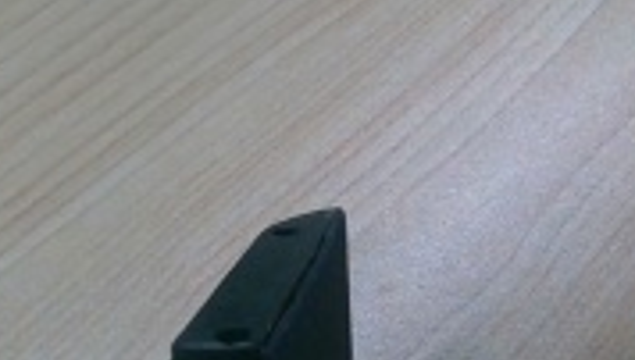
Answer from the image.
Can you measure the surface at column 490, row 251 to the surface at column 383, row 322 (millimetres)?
Just about 21 millimetres.
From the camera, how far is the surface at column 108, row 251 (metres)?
0.141 metres from the camera.
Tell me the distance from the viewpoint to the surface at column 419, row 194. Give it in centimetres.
It's 13.5 centimetres away.
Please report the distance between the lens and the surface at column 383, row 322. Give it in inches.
4.8 inches from the camera.
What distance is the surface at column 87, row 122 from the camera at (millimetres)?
Around 159 millimetres.
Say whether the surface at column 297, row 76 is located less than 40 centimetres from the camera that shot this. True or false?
true
